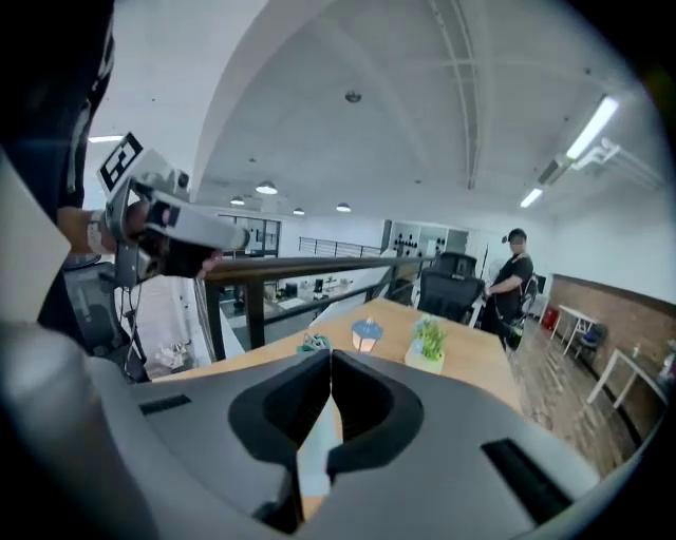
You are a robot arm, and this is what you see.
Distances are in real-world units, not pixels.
Find the distance between point (x=277, y=136) and point (x=301, y=148). Answer: 0.69 meters
If I'm looking through this camera, how far away is point (x=468, y=262)? Answer: 0.92 meters
Tell which is farther away: point (x=439, y=276) or point (x=340, y=150). Answer: point (x=340, y=150)
Distance of point (x=277, y=136) from the lens? Answer: 2.85 meters
How far off is point (x=400, y=153) from whoever took this picture? Answer: 3.13 meters
What depth would a depth sensor at the camera report for point (x=376, y=315)? Answer: 0.79 meters
Can you tell how far point (x=301, y=148) is from the camera? Answer: 3.35 meters
